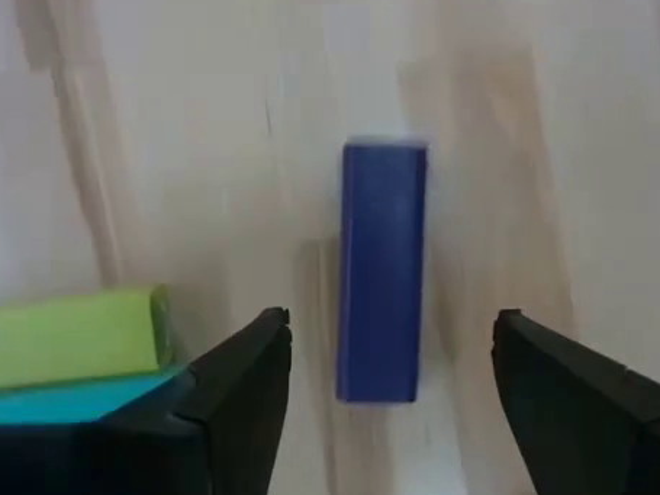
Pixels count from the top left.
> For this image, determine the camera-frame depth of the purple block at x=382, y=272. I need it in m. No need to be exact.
0.13 metres
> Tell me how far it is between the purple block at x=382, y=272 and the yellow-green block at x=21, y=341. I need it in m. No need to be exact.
0.10 metres
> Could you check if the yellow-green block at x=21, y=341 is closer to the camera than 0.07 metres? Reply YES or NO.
NO
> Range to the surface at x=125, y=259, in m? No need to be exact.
0.15 metres
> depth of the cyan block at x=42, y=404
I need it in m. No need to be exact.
0.14 metres
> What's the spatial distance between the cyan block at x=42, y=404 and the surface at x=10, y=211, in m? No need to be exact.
0.06 metres
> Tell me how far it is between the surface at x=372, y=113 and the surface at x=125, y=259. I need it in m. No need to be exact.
0.09 metres
